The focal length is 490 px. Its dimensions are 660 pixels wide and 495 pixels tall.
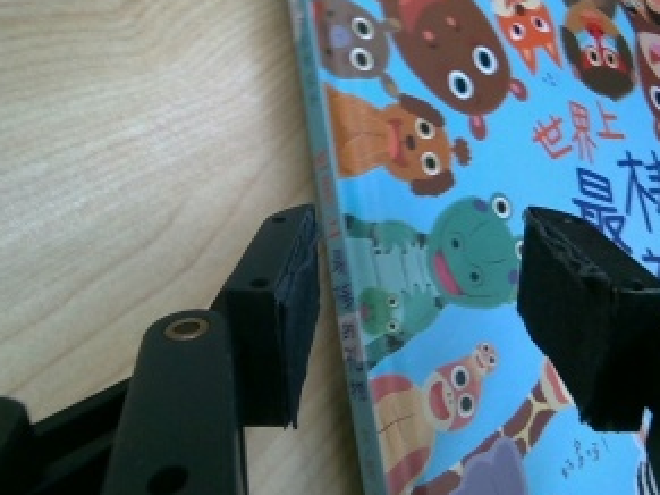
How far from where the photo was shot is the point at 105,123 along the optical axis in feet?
0.39

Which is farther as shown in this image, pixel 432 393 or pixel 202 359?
pixel 432 393

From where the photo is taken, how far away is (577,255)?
79mm

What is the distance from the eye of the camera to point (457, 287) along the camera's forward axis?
13.1cm

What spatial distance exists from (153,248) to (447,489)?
0.09m

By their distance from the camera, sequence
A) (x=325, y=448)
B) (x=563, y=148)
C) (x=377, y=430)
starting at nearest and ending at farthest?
(x=377, y=430) < (x=325, y=448) < (x=563, y=148)

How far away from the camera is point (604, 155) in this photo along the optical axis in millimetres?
183

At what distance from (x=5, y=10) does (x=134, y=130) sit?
3.6 centimetres

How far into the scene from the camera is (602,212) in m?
0.17

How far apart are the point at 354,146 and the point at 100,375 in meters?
0.08

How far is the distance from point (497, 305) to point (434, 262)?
2.4 cm

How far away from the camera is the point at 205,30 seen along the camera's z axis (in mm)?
135

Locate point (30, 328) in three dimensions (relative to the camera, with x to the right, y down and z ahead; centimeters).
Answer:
(-6.0, 1.6, 10.5)

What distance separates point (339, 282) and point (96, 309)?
0.176 ft

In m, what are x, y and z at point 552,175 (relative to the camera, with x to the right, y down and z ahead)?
(0.079, -0.025, 0.167)

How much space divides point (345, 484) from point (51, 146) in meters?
0.11

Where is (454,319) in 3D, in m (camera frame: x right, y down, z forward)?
(0.033, 0.019, 0.126)

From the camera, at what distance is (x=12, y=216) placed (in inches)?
4.24

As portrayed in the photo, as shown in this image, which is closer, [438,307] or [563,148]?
[438,307]

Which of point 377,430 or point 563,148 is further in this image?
point 563,148

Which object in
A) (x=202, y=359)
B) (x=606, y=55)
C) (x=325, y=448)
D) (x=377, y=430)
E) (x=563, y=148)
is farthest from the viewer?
(x=606, y=55)

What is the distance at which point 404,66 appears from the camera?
148 mm

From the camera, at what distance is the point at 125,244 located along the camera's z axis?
4.55 inches
